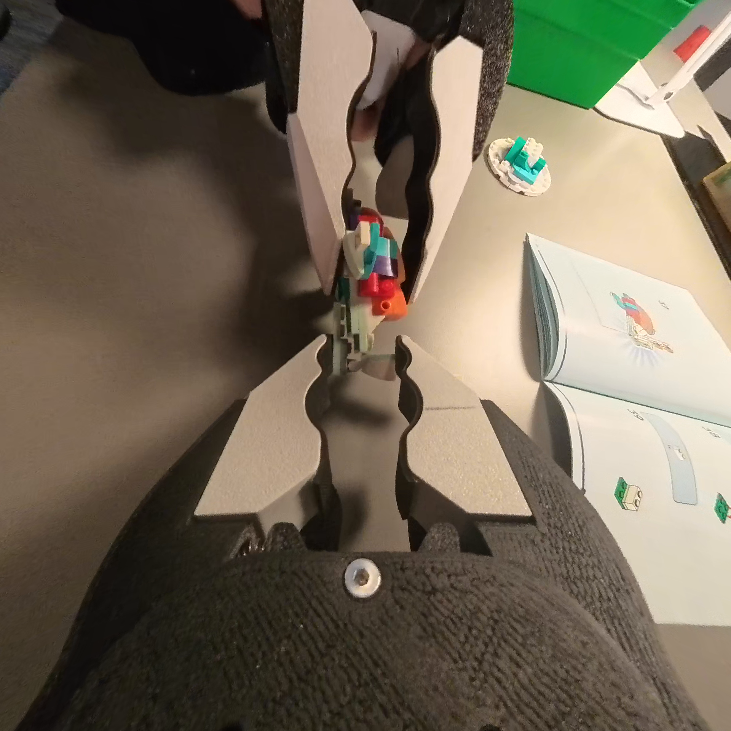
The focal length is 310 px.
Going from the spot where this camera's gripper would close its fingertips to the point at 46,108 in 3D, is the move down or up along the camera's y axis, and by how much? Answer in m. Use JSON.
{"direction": "up", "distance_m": 0.127}

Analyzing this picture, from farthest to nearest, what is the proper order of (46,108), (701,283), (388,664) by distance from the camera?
(701,283), (46,108), (388,664)

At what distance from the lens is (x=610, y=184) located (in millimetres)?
312

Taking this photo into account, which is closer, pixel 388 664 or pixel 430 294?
pixel 388 664

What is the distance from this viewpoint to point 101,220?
0.15 metres

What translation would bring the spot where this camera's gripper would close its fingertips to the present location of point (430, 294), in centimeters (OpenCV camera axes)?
(4.2, -3.2, 4.2)

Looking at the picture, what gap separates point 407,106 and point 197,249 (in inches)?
4.78

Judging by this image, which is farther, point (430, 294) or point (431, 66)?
point (430, 294)

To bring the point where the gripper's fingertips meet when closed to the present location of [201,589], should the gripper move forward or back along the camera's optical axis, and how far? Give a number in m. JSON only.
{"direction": "back", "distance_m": 0.104}

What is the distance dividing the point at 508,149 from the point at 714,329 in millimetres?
229

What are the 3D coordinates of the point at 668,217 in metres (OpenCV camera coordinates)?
(0.318, -0.155, 0.321)

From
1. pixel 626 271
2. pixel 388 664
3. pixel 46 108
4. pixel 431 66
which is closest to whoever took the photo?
pixel 388 664

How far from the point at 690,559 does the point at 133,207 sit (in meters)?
0.36

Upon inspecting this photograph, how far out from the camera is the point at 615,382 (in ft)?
0.66

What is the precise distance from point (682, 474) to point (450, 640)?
8.63 inches

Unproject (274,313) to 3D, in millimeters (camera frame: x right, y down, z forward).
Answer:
(-48, -27, 162)

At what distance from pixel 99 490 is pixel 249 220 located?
0.15 m

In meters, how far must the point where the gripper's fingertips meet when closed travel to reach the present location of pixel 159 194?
0.14

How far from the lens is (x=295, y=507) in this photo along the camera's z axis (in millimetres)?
68

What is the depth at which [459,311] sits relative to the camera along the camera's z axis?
7.77 inches

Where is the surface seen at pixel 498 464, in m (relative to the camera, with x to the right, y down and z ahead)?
(0.032, 0.024, 0.074)

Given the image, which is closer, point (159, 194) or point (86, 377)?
point (86, 377)

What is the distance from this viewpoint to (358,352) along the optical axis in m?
0.14

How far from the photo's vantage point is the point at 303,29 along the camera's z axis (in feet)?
0.33

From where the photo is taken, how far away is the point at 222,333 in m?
0.15

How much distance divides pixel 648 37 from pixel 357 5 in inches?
14.82

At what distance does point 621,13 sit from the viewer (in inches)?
10.79
